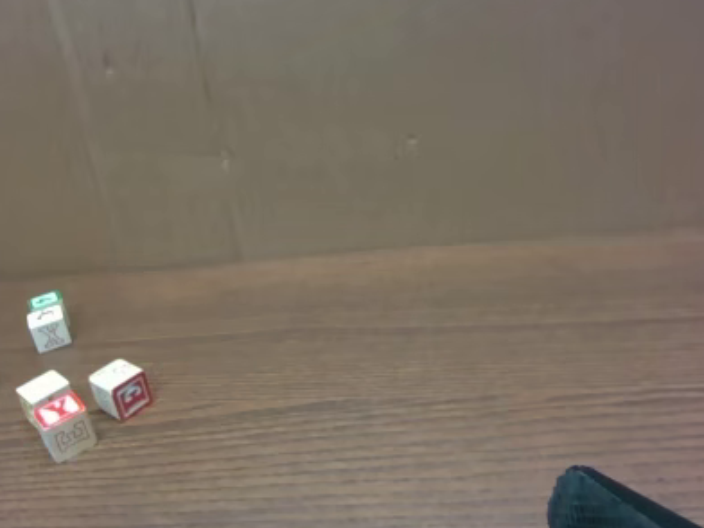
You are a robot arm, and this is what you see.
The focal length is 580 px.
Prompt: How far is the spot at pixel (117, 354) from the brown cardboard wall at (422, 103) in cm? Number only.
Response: 36.5

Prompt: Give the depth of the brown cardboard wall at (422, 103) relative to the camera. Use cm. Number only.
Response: 57.0

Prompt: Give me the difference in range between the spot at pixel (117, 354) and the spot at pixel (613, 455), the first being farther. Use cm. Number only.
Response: 14.4

